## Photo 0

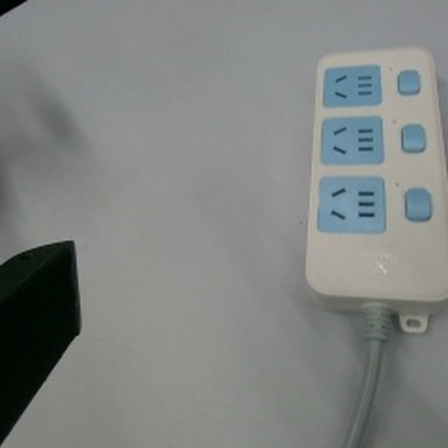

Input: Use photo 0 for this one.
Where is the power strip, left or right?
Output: right
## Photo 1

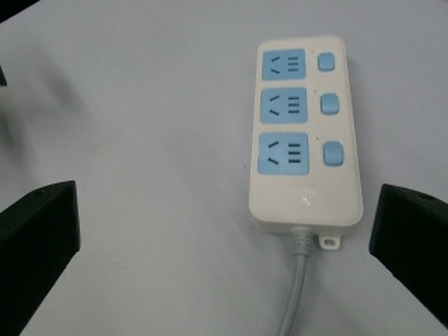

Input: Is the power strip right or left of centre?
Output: right
